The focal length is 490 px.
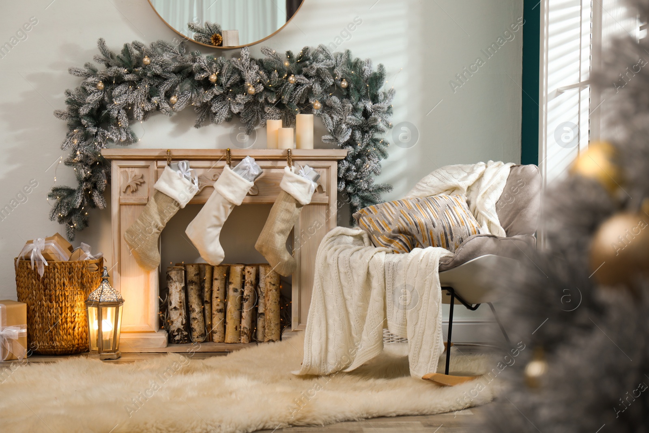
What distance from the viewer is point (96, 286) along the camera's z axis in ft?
7.81

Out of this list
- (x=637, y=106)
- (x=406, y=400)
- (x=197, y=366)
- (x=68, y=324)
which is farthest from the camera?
(x=68, y=324)

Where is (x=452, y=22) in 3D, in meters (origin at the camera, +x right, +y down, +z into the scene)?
(0.76, -1.14, 2.88)

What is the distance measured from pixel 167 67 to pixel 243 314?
4.51ft

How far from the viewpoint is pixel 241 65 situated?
264 centimetres

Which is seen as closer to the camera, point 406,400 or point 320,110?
point 406,400

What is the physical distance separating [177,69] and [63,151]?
782 millimetres

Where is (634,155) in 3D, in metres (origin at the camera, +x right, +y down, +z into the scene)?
(0.20, -0.04, 0.31)

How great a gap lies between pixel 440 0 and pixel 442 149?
88 centimetres

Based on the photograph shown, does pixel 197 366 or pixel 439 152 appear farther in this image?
pixel 439 152

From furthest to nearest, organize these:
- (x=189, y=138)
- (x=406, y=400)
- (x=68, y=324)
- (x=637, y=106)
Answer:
(x=189, y=138) > (x=68, y=324) > (x=406, y=400) > (x=637, y=106)

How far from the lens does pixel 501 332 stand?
1.28 feet

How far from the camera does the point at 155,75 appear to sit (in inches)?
104

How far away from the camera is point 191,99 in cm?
265

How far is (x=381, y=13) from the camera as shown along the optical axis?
9.36ft

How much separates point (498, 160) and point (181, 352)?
2063 mm

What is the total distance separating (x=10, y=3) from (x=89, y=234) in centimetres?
134

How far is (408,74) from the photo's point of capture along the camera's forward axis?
2859mm

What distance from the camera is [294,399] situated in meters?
1.55

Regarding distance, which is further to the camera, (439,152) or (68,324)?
(439,152)

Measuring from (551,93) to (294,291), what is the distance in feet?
5.42

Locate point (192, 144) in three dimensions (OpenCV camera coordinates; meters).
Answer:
(-0.74, -0.40, 2.75)

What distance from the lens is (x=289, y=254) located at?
247 centimetres
